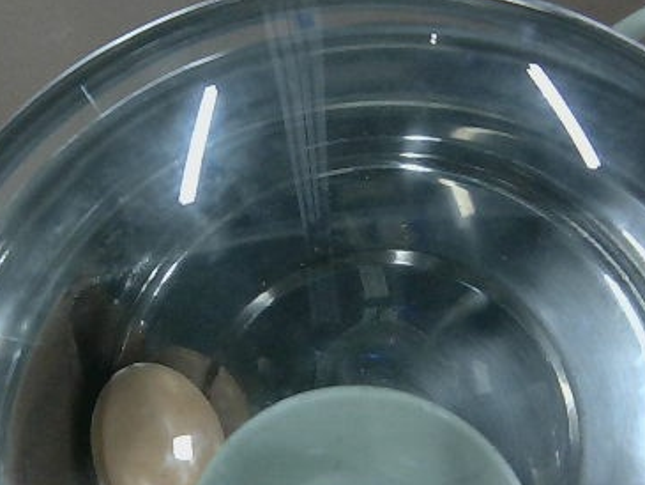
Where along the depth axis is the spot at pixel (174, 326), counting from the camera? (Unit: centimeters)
27.0 centimeters
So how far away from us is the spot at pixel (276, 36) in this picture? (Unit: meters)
0.202 meters
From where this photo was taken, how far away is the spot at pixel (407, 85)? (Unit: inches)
8.3 inches
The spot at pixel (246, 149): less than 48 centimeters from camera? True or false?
True
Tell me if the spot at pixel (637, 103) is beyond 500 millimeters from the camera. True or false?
False
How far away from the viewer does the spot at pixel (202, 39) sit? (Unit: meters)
0.200 meters
